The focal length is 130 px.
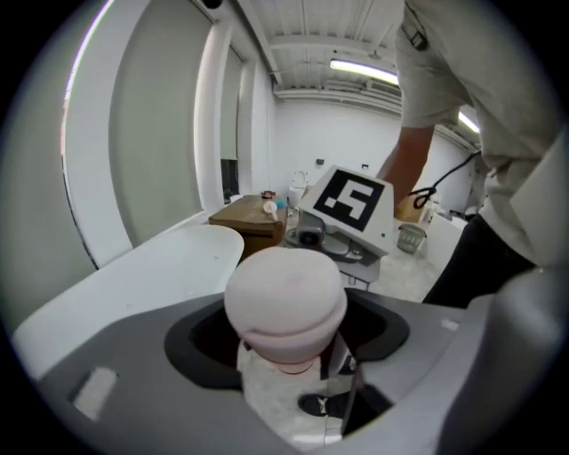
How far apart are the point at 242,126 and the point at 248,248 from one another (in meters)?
1.722

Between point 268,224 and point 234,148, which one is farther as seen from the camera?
point 234,148

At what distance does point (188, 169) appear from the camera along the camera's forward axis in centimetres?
93.2

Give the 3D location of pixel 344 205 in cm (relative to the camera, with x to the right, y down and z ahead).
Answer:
(5.5, -2.0, 12.1)

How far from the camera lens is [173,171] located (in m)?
0.796

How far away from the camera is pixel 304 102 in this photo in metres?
2.294

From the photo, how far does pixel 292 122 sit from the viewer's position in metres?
2.496

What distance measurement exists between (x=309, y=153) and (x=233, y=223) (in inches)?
105.89

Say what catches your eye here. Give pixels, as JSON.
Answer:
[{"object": "white cap", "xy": [284, 298]}]

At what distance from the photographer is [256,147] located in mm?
1789

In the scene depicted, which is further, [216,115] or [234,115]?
[234,115]

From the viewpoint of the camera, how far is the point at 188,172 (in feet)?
3.120

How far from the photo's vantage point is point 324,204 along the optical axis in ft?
0.421

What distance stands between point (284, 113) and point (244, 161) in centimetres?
179.9

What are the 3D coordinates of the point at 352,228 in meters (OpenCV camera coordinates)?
(0.059, 0.002, 0.112)

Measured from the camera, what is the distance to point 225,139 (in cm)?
137.5

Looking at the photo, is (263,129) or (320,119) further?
(320,119)

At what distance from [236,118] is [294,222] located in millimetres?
1738
